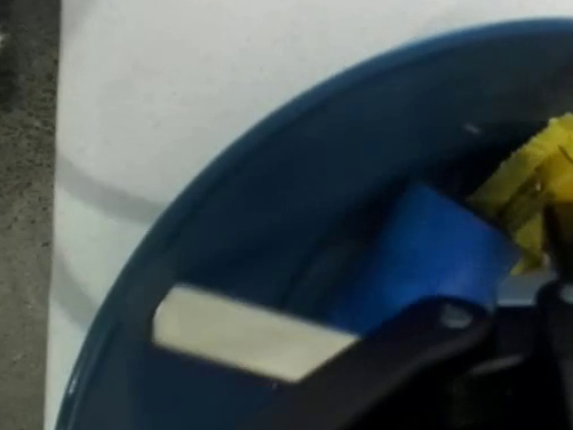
So how far is the flat pale stick @ [245, 335] from the yellow wrapper @ [558, 167]?
Answer: Estimated: 73 millimetres.
distance from camera to the dark blue bowl @ [262, 193]?
Answer: Maybe 154 millimetres.
I need to know: is the flat pale stick @ [245, 335] over 78 millimetres from the camera? Answer yes or no.
Answer: yes
What distance is the yellow wrapper @ [558, 167] from the camera at?
Answer: The yellow wrapper @ [558, 167] sits about 172 millimetres away.
